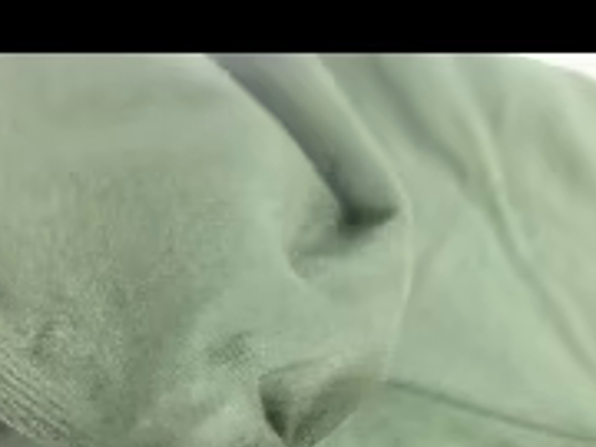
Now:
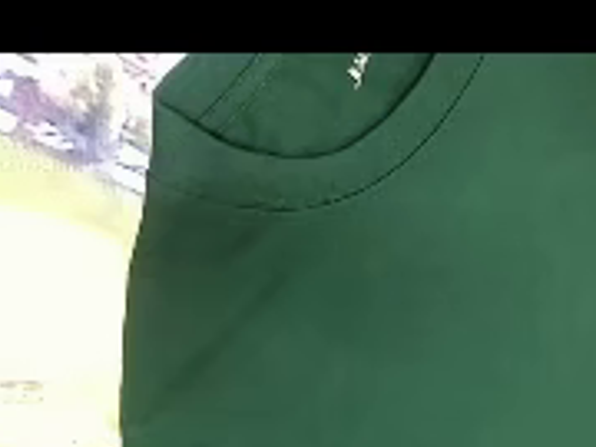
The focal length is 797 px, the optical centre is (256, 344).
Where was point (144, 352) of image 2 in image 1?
out of view
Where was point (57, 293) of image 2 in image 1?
out of view
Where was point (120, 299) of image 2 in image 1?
out of view
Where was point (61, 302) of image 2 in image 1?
out of view
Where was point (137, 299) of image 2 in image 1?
out of view
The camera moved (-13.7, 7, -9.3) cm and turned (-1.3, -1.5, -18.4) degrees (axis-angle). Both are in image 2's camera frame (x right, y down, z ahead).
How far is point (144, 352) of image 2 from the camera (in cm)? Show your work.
Match in image 1: out of view, so can't triangulate
Depth: about 32.4 cm
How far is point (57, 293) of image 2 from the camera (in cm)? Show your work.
Match in image 1: out of view, so can't triangulate
Depth: about 30.4 cm
